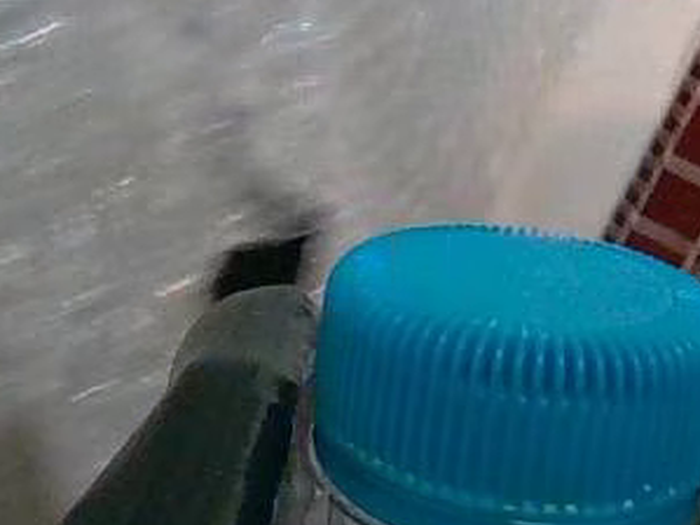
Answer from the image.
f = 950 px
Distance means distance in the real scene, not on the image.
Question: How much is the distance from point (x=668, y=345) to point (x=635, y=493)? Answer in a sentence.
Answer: A straight line from point (x=668, y=345) to point (x=635, y=493) would be 1.0 centimeters long.

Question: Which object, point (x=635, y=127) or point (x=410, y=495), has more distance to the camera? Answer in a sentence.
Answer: For point (x=635, y=127) versus point (x=410, y=495), the deeper object is point (x=635, y=127).

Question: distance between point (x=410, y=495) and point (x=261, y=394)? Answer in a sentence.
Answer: A straight line from point (x=410, y=495) to point (x=261, y=394) would be 1.4 centimeters long.

